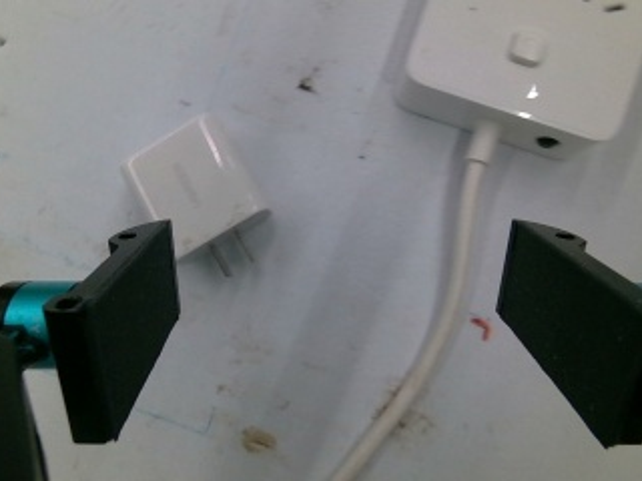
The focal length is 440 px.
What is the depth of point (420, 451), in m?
0.19
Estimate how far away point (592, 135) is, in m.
0.17
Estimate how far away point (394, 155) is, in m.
0.20
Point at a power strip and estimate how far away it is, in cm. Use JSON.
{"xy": [534, 61], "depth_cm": 16.8}
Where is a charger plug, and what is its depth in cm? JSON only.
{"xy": [195, 187], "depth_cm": 17.9}
